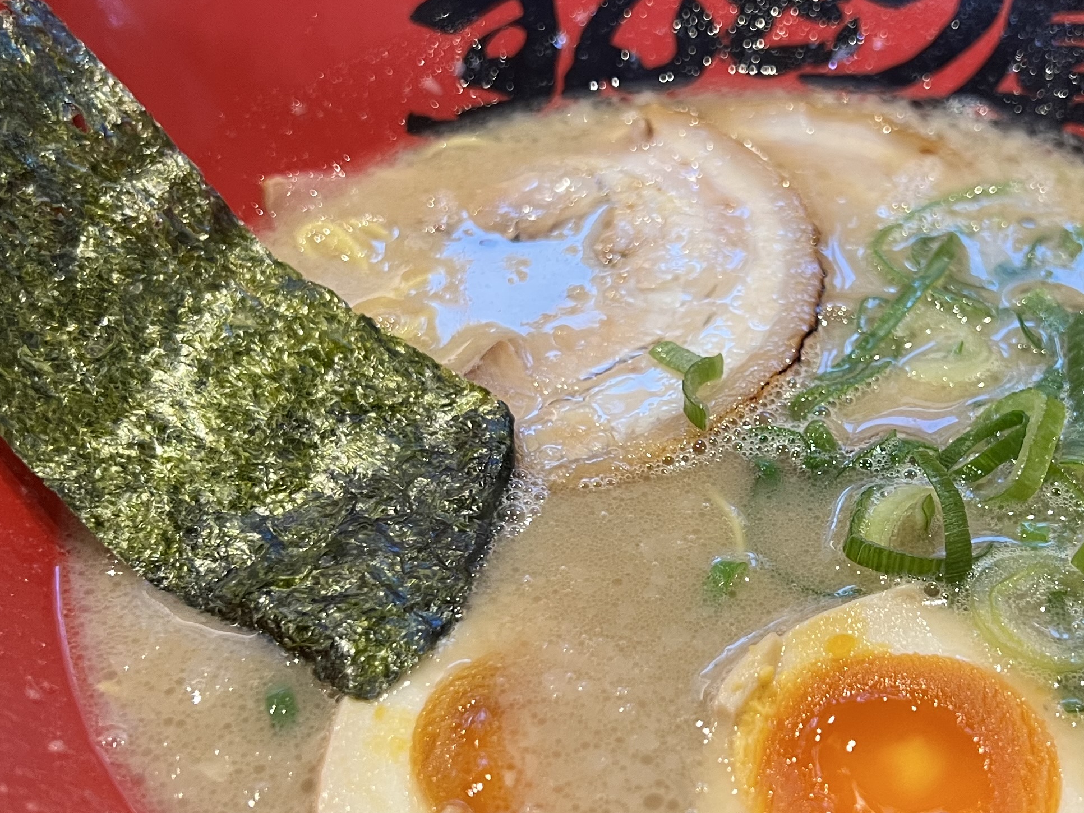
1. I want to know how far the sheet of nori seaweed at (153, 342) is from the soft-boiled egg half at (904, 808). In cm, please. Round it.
10 cm
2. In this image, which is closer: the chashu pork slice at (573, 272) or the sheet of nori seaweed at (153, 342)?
The sheet of nori seaweed
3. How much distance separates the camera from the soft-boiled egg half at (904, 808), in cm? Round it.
17 cm
